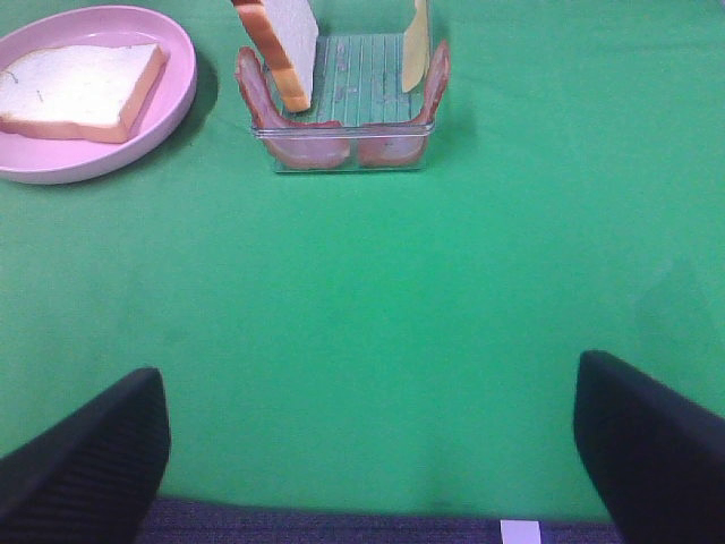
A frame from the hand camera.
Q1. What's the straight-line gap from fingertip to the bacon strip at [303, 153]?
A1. about 31.9 centimeters

